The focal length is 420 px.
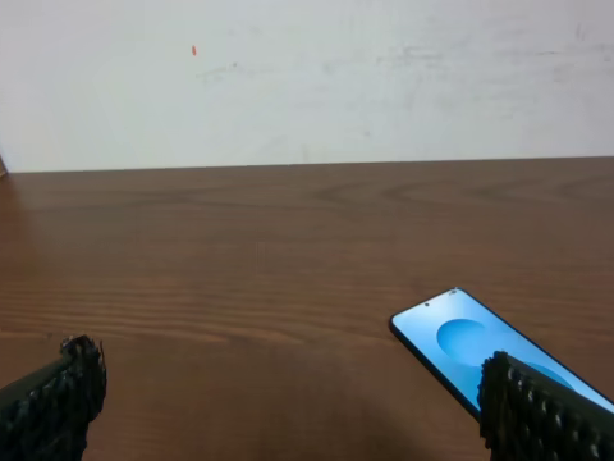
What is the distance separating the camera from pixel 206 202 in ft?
1.743

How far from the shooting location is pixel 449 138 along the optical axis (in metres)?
0.590

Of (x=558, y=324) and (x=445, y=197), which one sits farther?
(x=445, y=197)

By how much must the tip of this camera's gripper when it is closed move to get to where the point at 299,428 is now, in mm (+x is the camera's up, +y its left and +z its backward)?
(-90, 0, -165)

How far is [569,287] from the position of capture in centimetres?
35.9

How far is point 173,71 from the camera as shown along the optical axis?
0.562 meters

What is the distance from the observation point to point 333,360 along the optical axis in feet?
0.999

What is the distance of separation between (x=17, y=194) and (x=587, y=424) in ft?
2.319

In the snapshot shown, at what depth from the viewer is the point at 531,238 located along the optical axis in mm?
423

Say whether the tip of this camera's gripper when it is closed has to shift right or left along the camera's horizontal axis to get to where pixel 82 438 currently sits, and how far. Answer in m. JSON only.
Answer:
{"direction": "left", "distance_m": 0.047}

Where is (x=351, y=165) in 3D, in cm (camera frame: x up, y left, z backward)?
(9.3, -6.3, -60.1)

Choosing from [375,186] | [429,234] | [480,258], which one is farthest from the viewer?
[375,186]

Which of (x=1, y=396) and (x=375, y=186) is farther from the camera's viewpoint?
(x=375, y=186)

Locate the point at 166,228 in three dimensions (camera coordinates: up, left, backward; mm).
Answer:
(2, 164, -479)

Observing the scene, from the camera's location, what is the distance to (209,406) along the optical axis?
0.276m

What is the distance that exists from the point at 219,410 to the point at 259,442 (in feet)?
0.119

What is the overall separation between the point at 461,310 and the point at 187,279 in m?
0.245

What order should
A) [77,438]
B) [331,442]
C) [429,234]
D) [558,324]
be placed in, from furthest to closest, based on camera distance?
[429,234]
[558,324]
[331,442]
[77,438]

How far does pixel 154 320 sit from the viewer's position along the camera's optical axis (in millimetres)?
349

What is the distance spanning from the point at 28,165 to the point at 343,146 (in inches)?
19.87

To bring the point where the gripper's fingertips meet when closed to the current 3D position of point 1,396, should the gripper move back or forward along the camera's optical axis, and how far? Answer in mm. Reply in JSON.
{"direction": "back", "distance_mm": 25}

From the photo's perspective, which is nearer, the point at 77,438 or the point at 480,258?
the point at 77,438

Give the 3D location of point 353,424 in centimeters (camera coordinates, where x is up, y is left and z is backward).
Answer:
(-12.2, -2.9, -26.1)

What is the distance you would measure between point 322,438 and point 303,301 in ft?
0.414

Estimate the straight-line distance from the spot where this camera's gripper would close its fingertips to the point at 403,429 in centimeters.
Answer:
19.5

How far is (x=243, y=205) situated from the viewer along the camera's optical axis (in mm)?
519

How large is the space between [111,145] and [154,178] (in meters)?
0.093
